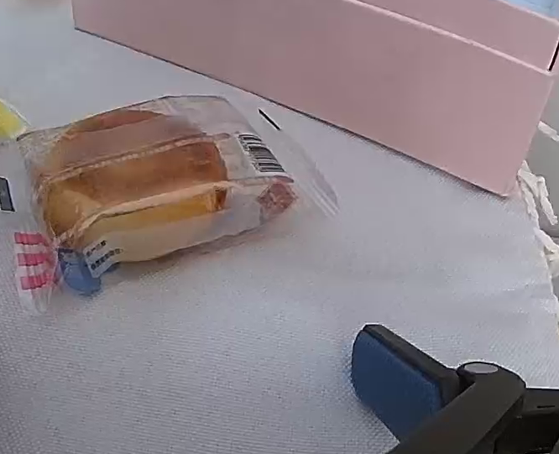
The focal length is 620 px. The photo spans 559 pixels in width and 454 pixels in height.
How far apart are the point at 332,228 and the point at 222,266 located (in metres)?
0.038

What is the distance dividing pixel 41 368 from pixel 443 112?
147 mm

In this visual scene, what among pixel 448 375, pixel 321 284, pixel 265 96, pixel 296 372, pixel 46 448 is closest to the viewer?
pixel 448 375

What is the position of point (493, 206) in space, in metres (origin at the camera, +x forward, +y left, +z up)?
(0.210, -0.075, 0.006)

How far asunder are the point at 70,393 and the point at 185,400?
0.028 meters

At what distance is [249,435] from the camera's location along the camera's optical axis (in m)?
0.141

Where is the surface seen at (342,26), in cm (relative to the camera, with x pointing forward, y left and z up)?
(20.0, -2.2, 6.6)

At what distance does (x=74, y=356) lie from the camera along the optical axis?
0.486 feet

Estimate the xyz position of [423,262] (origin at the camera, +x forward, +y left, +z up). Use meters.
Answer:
(0.188, -0.044, -0.011)

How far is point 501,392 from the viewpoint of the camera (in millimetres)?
87

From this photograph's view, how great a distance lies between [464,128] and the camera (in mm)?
202

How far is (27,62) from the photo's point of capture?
235 mm

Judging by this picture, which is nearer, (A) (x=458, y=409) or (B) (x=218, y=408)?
(A) (x=458, y=409)

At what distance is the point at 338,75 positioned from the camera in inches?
8.37

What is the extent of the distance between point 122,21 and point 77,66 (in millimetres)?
27

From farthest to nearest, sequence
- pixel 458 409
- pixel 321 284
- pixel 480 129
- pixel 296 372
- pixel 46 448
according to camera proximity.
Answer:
pixel 480 129, pixel 321 284, pixel 296 372, pixel 46 448, pixel 458 409

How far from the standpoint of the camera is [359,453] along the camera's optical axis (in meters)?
0.142

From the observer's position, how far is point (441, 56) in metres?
0.190

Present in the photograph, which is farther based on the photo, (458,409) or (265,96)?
(265,96)

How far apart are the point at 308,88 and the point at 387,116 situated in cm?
3.1

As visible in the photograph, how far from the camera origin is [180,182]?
0.163 m

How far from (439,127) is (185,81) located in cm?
9.9

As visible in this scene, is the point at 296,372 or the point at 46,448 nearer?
the point at 46,448
